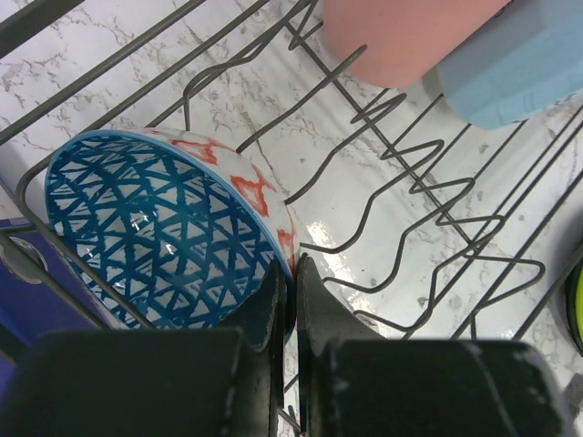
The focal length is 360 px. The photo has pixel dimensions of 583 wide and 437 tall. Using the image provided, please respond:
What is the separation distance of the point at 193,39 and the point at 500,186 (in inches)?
10.69

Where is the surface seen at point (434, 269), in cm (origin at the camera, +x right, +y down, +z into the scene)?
(11.5, 4.1, 29.5)

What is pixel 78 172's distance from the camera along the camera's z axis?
0.487 feet

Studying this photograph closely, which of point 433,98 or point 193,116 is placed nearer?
point 193,116

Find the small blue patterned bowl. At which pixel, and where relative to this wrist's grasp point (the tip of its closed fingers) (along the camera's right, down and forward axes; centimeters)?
(156, 238), offset (-7.2, -0.9, 3.8)

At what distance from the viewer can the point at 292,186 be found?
264 millimetres

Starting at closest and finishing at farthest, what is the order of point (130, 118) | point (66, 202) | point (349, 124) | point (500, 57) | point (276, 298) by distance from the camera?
point (276, 298) → point (66, 202) → point (500, 57) → point (130, 118) → point (349, 124)

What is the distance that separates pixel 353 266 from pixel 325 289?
0.587 ft

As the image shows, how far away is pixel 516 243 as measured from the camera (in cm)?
31.2

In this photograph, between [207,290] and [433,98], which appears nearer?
[207,290]

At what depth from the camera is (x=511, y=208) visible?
1.013 feet

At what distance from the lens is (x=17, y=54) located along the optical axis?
223 millimetres

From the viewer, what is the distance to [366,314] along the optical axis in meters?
0.282

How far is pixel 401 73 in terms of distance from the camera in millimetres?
239

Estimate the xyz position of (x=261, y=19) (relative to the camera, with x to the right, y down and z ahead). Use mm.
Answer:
(-25, -144, 255)

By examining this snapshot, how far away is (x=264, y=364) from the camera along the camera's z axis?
4.6 cm

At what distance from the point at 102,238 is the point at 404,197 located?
0.214 metres

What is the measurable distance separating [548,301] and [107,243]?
36.1 centimetres
